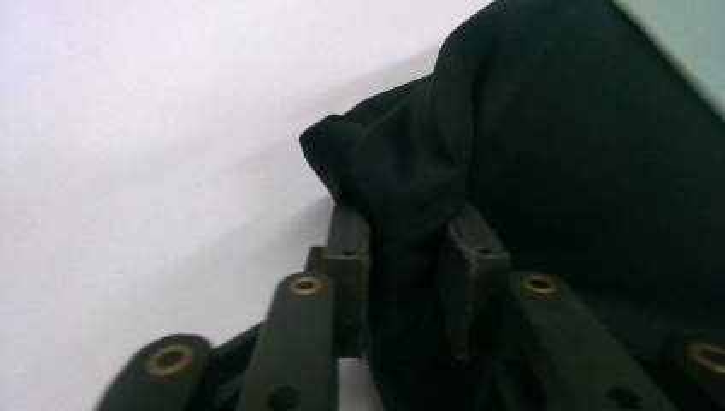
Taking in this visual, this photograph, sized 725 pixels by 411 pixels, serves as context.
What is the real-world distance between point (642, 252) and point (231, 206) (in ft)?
0.430

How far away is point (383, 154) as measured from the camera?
0.099m

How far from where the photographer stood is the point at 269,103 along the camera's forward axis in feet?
0.544

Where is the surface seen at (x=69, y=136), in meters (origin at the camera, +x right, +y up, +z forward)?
(-0.117, 0.028, 0.146)

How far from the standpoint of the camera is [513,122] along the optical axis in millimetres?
107

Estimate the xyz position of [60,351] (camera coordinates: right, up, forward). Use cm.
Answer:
(-9.0, -4.4, 11.0)

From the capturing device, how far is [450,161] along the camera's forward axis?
3.76 inches

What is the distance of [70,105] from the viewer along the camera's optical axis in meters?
0.153

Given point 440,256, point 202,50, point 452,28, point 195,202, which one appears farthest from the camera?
point 452,28

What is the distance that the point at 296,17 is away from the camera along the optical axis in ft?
0.645

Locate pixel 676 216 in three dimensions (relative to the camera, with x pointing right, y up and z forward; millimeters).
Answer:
(82, -3, 96)

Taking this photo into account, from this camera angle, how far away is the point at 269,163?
15.1 centimetres

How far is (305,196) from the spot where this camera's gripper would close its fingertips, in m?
0.047

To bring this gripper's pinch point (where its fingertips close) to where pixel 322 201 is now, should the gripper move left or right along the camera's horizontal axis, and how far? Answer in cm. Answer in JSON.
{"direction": "left", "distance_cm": 2.6}

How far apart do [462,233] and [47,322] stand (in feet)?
0.417

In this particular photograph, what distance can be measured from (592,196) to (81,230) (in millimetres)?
164

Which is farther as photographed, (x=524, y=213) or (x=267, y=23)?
(x=267, y=23)

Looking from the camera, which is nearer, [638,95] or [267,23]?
[638,95]

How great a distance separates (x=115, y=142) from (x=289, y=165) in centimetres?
7.0

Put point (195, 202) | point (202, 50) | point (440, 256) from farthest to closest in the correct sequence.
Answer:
point (202, 50)
point (195, 202)
point (440, 256)

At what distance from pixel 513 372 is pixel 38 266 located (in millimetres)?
145

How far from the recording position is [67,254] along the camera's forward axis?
0.124m

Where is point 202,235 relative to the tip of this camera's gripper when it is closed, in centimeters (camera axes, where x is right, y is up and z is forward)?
(-6.7, -0.3, 1.9)

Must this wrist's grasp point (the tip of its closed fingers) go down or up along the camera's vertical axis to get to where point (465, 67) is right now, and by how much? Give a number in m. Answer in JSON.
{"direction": "up", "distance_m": 0.048}

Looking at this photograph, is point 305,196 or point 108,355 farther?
point 305,196

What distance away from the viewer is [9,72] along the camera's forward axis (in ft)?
0.517
